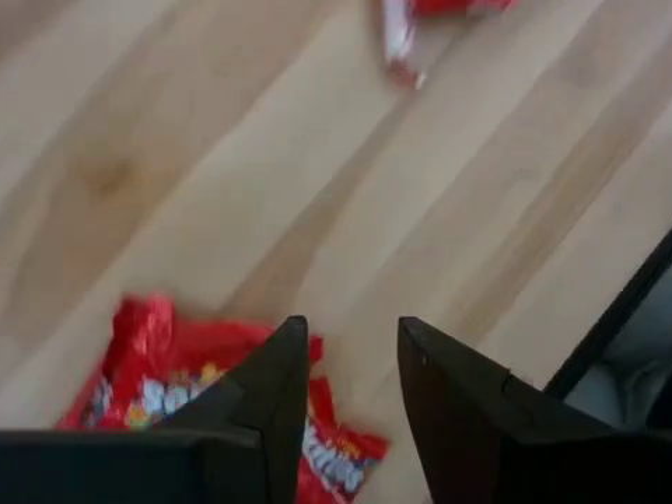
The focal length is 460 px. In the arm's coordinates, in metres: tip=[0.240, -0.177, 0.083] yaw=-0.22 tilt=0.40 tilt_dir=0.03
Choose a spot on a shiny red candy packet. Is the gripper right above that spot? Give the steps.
Shiny red candy packet: at (171, 354)
Going straight down, the gripper lands at: (257, 253)
Gap right in the picture ≈ -0.039 m
Gap up in the picture ≈ -0.032 m
Picture right, in the arm's axes = (cos(yaw), sin(yaw)) = (cos(-0.22), sin(-0.22)) = (0.976, -0.218)
Picture up, in the arm's axes = (-sin(yaw), cos(yaw)) = (0.218, 0.976)
Move = gap right * picture right + gap up * picture up = -0.039 * (0.976, -0.218) + (-0.032) * (0.218, 0.976) = (-0.045, -0.023) m
Goal = tip + move = (0.240, -0.177) + (-0.045, -0.023) = (0.195, -0.200) m
Distance to move = sqrt((-0.045)^2 + (-0.023)^2) = 0.051 m
Lined up (within 0.02 m)? 0.051 >= 0.02, so no
